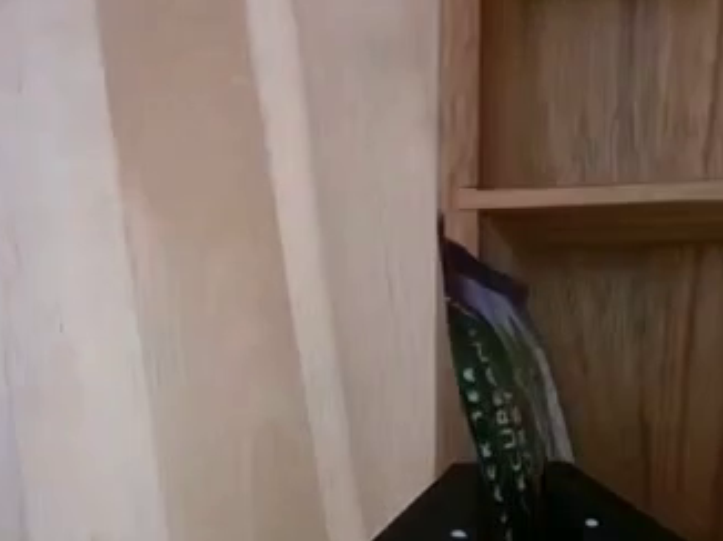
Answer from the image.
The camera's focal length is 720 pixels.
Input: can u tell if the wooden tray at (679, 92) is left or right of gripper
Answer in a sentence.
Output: From the hand's current position, the wooden tray at (679, 92) is to the right.
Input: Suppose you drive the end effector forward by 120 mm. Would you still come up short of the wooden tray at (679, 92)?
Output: Nope
